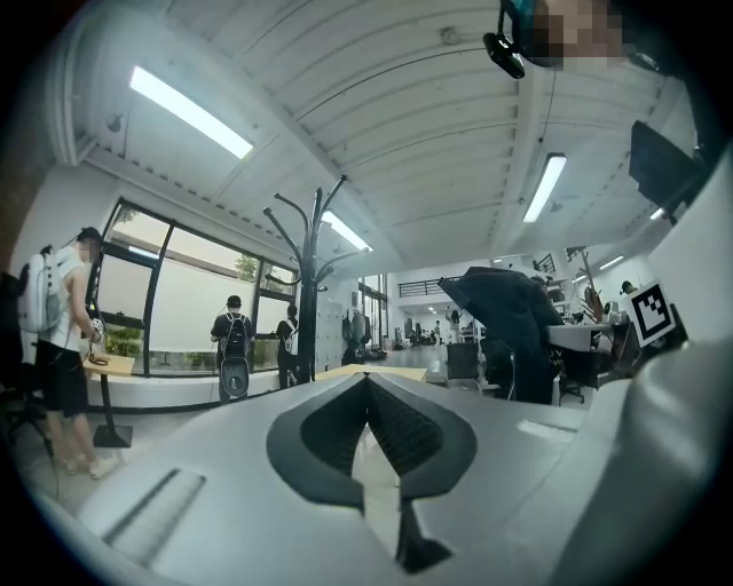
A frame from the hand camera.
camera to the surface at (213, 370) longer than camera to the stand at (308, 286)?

Yes.

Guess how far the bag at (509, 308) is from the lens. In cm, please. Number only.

18.5

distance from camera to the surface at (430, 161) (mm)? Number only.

1527

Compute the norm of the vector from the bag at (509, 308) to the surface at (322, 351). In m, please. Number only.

3.550

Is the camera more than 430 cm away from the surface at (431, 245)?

No.

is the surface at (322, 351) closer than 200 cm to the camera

No.

